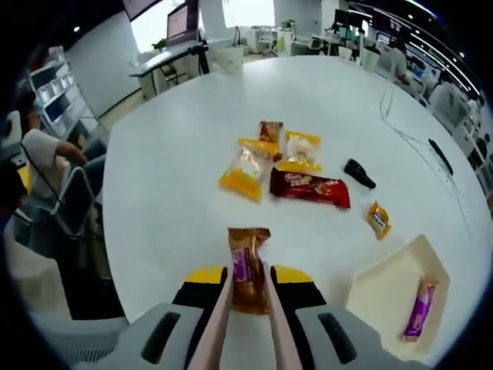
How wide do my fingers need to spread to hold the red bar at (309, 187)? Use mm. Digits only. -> 28
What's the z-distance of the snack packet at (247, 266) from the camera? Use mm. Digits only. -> 120
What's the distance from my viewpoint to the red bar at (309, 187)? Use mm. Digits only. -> 167
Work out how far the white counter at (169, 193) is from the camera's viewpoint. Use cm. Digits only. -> 19.5
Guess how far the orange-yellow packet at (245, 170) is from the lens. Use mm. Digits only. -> 178
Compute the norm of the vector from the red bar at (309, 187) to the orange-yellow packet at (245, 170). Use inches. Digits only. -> 2.8
